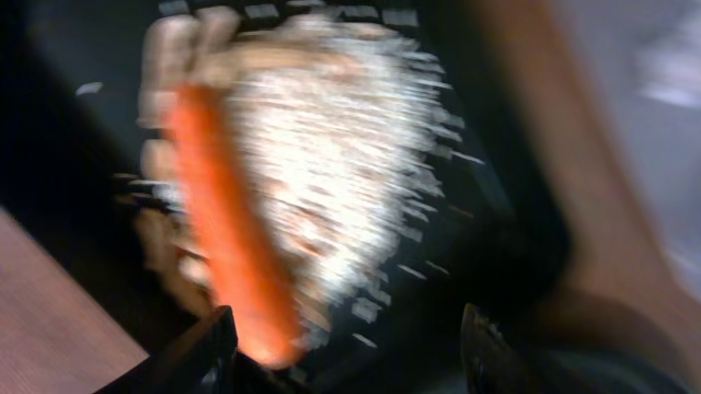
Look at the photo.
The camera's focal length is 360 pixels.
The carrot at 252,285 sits 7.7 centimeters from the gripper's fingertips.
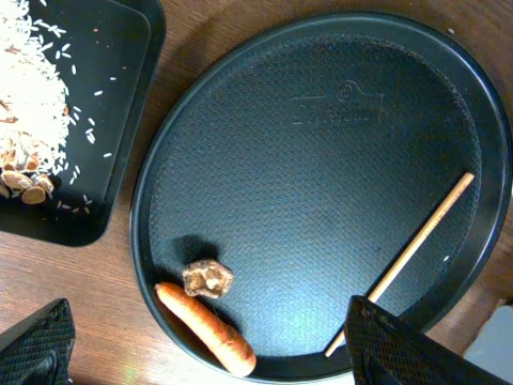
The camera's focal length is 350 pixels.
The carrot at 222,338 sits 25.4 centimeters from the gripper's fingertips.
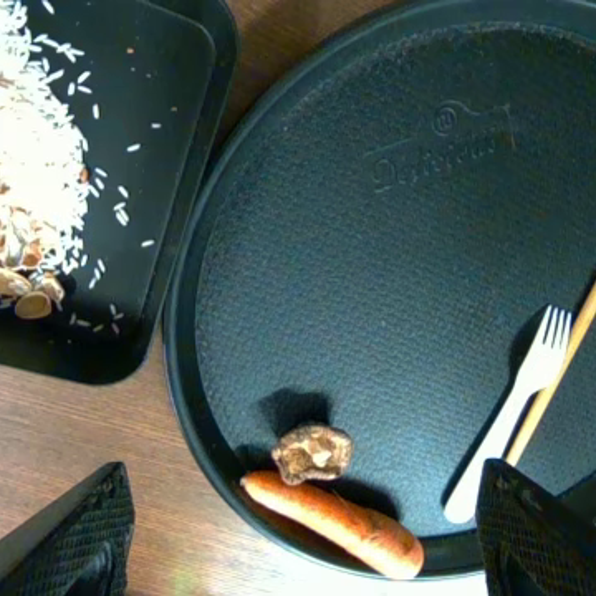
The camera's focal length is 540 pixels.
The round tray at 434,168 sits 23.4 centimeters from the gripper's fingertips.
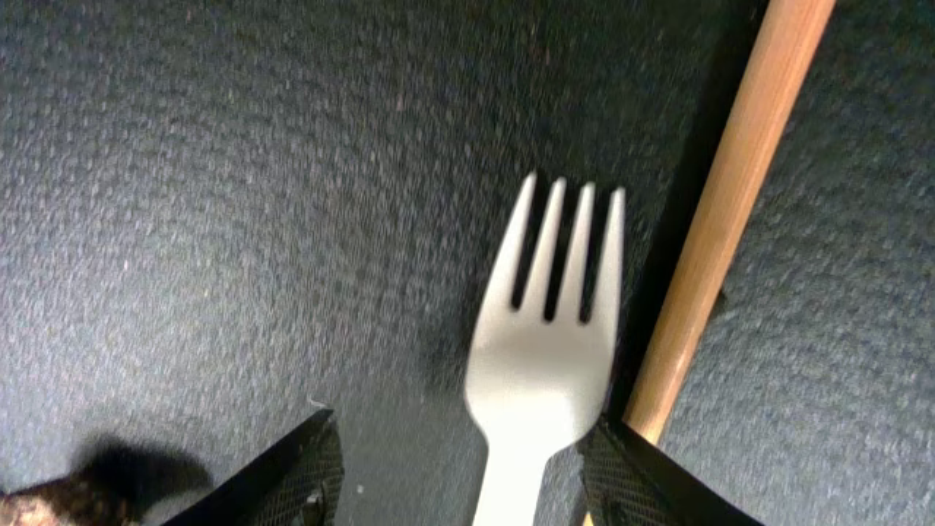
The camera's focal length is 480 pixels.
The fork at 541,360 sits 2.3 centimeters from the gripper's fingertips.
